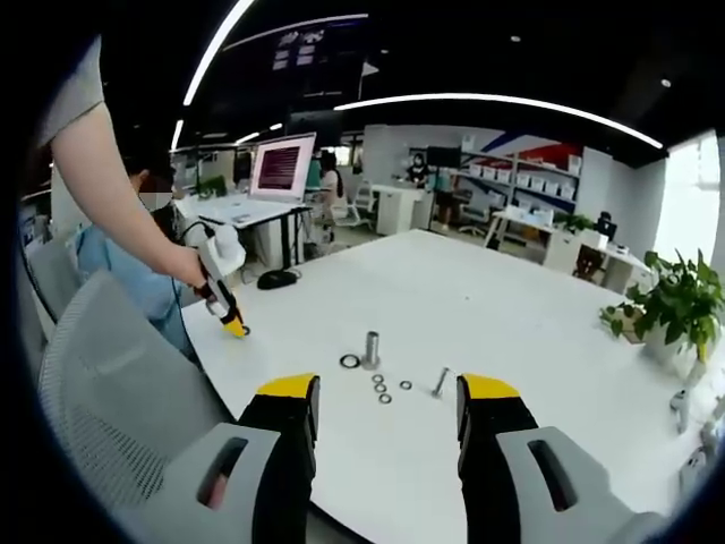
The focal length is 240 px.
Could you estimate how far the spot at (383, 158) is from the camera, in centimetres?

approx. 583.6 cm

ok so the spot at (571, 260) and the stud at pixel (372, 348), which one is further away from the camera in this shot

the spot at (571, 260)

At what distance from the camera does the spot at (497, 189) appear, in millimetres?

approx. 4507 mm

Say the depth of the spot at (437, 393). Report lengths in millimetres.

approx. 323 mm

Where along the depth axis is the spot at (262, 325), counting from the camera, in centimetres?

approx. 43.7 cm

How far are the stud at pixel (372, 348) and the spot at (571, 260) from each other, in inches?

approx. 114.0 in

